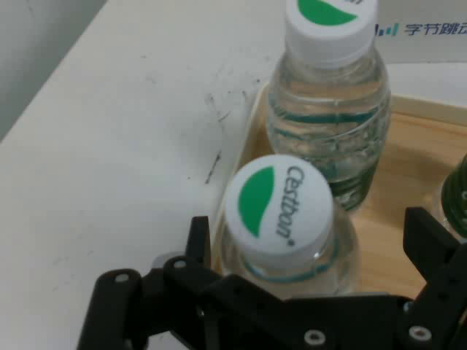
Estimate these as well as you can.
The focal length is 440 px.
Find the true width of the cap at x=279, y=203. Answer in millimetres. Probably around 31mm.
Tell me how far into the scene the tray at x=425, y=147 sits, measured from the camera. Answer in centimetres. The tray at x=425, y=147 sits about 32.8cm away.
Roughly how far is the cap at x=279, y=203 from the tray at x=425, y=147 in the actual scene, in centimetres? Roughly 24.0cm.
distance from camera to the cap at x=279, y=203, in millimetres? Close to 127mm.
